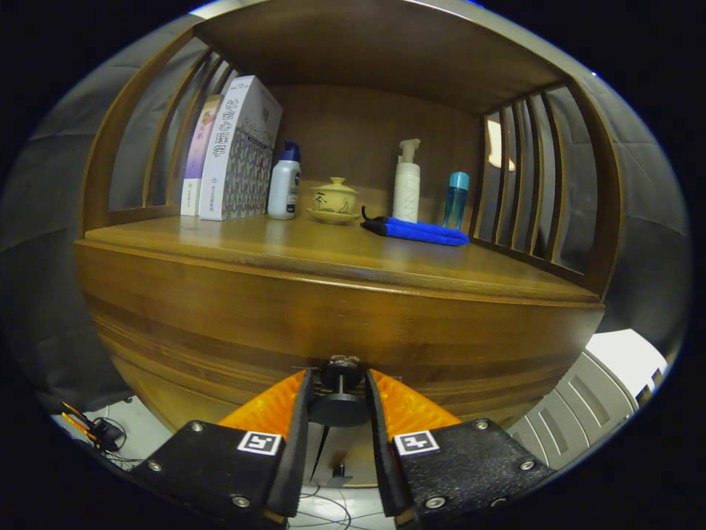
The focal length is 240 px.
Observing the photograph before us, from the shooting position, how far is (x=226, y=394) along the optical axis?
5.86 inches

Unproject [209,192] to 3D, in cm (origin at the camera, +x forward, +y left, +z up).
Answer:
(25.4, 18.0, 10.8)

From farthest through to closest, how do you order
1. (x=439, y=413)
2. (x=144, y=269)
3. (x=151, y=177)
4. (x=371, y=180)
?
(x=371, y=180) > (x=151, y=177) > (x=144, y=269) > (x=439, y=413)

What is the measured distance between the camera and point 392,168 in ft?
1.488

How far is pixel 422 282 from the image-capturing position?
5.51 inches

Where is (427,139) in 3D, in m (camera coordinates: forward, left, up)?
(0.433, -0.164, 0.308)

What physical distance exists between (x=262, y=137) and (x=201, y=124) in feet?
0.356

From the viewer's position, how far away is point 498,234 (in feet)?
1.261

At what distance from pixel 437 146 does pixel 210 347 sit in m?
0.548

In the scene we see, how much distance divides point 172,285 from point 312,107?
1.594 ft

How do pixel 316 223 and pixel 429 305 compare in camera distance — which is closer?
pixel 429 305

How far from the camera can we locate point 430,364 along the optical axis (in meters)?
0.148

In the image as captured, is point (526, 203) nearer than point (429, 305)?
No

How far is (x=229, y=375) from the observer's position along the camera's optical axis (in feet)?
0.480

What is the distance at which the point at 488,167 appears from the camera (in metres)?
0.416

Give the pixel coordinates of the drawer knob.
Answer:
(338, 393)

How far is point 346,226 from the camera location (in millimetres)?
380

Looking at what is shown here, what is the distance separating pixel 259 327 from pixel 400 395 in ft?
0.311
